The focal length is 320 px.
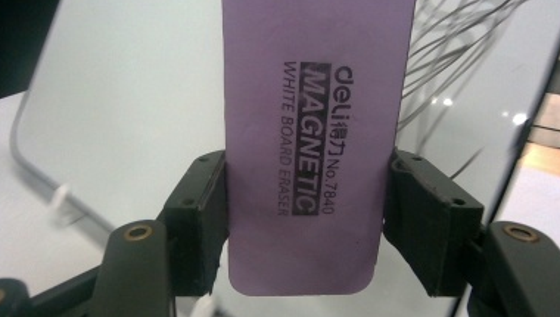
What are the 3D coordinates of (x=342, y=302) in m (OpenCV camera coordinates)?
(0.030, 0.070, 0.155)

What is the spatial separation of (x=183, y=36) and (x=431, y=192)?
8.35 inches

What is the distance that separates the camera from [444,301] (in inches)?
5.41

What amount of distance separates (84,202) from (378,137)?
0.247m

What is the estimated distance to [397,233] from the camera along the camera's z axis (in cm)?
9.1

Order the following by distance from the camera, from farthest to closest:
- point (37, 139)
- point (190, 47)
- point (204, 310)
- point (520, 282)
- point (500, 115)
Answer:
point (37, 139) → point (190, 47) → point (204, 310) → point (500, 115) → point (520, 282)

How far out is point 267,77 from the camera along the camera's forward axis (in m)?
0.084

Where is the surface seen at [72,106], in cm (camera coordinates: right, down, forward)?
(-18.2, -4.5, 27.9)

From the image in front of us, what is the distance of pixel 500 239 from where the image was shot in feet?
0.205

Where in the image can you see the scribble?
(469, 40)

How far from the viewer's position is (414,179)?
0.081 metres

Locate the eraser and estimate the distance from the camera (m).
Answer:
(313,127), 0.087 m

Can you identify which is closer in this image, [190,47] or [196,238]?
[196,238]

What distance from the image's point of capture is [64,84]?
0.289 meters

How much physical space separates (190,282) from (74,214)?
255 mm

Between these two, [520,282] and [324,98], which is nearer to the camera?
[520,282]

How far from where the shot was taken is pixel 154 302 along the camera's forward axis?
47mm

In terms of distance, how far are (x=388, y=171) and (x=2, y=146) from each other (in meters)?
0.450

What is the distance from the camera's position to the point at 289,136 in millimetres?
88
